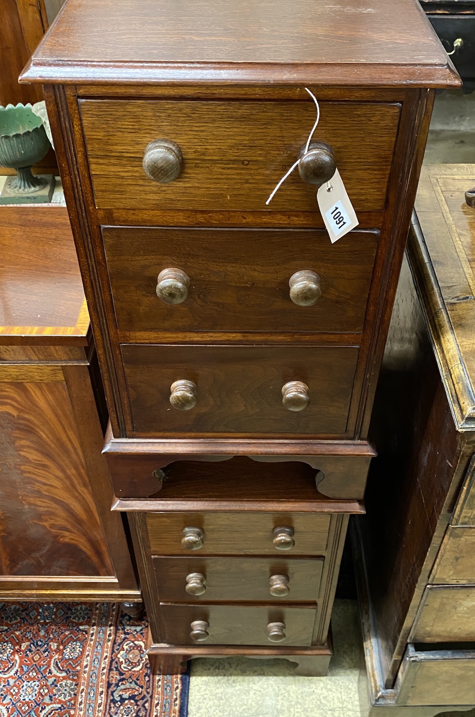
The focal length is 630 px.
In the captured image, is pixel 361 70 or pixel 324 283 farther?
pixel 324 283

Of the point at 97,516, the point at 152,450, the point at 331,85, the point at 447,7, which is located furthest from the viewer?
the point at 447,7

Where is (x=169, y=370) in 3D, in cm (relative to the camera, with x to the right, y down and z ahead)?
(-9, 2, 80)

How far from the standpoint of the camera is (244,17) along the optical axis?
67 centimetres

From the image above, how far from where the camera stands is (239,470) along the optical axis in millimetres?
1041

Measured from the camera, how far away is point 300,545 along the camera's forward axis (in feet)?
3.46

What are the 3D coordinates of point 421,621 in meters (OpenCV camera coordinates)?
(0.29, 0.41, 0.99)

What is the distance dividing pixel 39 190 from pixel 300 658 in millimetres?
1575

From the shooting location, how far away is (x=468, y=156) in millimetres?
2114

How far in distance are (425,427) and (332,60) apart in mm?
528

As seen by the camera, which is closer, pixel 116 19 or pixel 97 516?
pixel 116 19

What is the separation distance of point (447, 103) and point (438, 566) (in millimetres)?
1680

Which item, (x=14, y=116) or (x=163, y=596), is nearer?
(x=163, y=596)

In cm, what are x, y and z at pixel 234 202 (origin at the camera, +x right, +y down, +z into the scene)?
(0, -16, 65)

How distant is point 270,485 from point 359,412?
0.79 ft

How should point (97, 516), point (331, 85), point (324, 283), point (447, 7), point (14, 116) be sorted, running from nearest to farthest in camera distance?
point (331, 85) → point (324, 283) → point (97, 516) → point (447, 7) → point (14, 116)

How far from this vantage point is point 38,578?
1264 millimetres

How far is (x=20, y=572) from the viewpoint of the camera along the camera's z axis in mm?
1260

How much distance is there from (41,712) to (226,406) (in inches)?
32.5

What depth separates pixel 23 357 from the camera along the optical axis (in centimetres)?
92

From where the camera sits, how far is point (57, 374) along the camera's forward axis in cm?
94

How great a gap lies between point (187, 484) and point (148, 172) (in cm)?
56

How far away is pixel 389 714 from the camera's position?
117 cm
